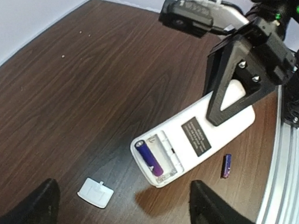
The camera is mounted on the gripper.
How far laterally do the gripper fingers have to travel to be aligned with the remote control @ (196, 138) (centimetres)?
right 6.8

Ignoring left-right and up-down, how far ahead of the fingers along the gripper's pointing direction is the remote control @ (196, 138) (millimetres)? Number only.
77

